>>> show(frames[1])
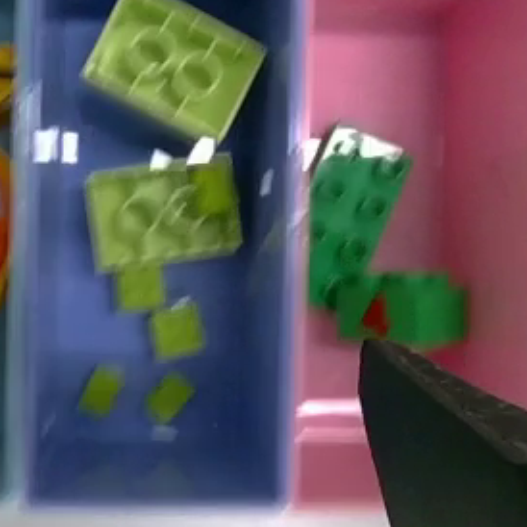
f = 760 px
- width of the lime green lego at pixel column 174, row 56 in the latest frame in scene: 5 centimeters
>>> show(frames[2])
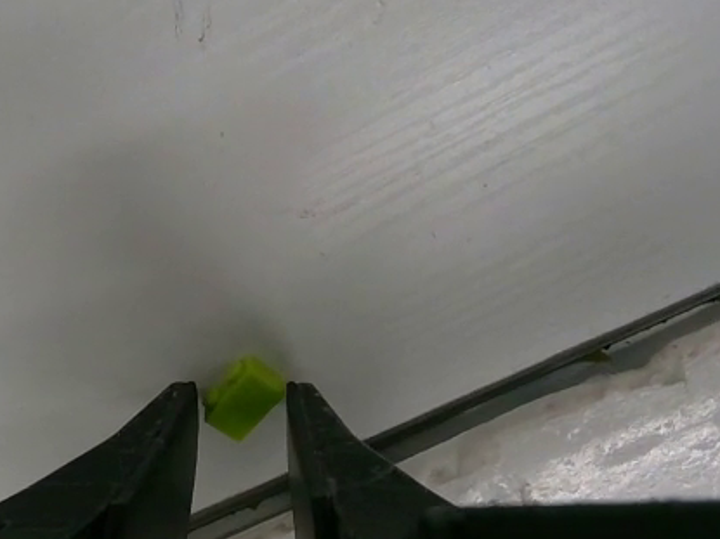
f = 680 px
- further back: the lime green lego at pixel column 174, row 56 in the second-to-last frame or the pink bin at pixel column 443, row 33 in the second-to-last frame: the pink bin
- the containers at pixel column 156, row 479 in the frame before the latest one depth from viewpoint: 23 centimeters
